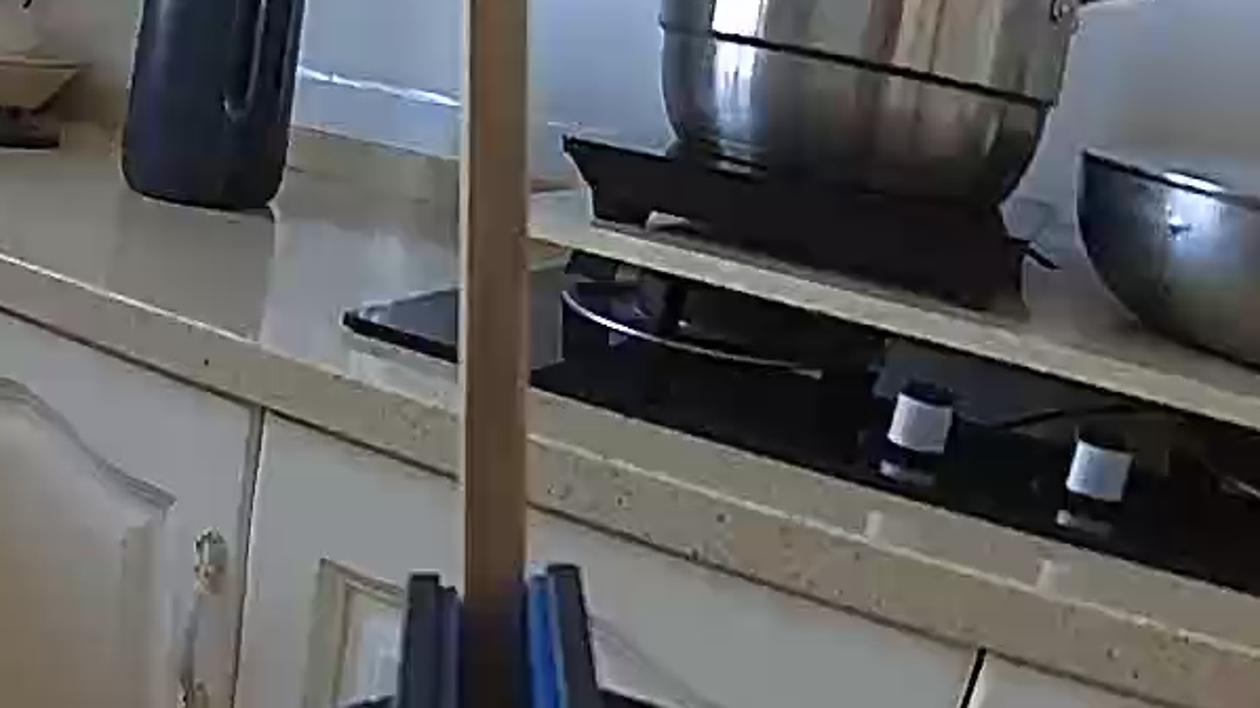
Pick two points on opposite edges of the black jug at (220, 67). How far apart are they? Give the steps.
True size: about 13.3 cm
Opposite edges: (136, 57), (293, 76)
Size in the image = sqrt((293 - 136)^2 + (76 - 57)^2) = 158 px
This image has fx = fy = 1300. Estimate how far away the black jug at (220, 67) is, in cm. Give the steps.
Depth = focal length * true size / size in the image = 1300 * 13.3 / 158 = 109.4 cm
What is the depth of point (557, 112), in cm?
124.4
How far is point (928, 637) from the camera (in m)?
0.543
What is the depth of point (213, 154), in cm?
104.6
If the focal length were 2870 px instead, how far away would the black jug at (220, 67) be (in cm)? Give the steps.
Depth = focal length * true size / size in the image = 2870 * 13.3 / 158 = 241.6 cm
